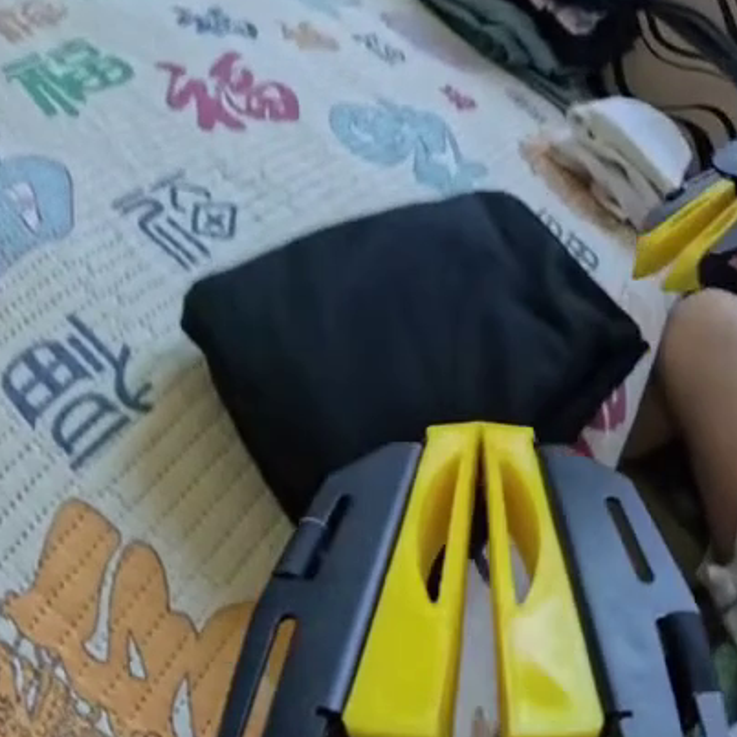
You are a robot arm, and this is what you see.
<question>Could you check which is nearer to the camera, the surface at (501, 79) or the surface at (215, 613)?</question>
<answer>the surface at (215, 613)</answer>
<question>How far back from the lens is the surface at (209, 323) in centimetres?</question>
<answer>25.9 cm</answer>
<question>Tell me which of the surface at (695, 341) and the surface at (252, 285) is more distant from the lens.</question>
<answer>the surface at (695, 341)</answer>
